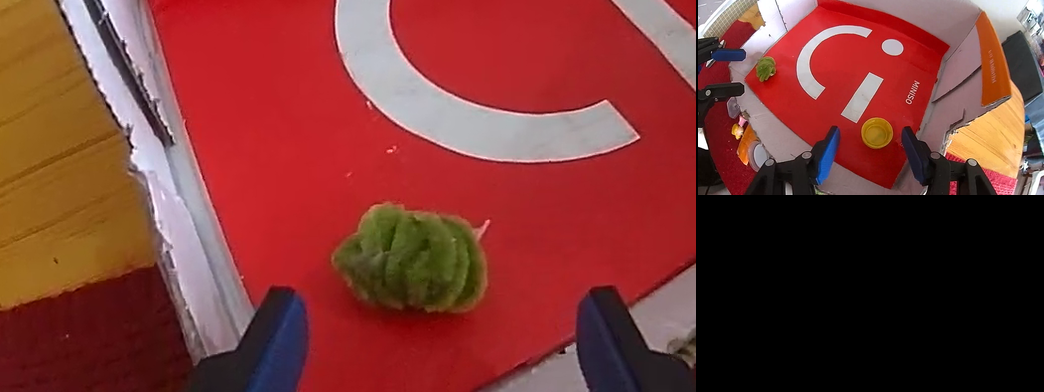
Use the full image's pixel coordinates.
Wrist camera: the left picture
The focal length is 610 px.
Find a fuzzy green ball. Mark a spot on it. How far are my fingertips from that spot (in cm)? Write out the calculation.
Where the fingertips would meet: at (439, 304), depth ≈ 13.1 cm
Fuzzy green ball: at (412, 256), depth ≈ 14.2 cm
Ahead = object depth - fingertip depth = 14.2 - 13.1 = 1.1 cm
Right of the fingertips ≈ -0.6 cm
Down from the fingertips ≈ -0.9 cm
Distance = √(ahead² + right² + down²) = √(1.1² + (-0.6)² + (-0.9)²) = 1.5 cm
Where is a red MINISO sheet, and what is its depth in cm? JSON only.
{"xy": [440, 172], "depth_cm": 18.6}
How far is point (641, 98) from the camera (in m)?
0.205
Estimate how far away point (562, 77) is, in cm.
20.9
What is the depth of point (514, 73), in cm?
20.8
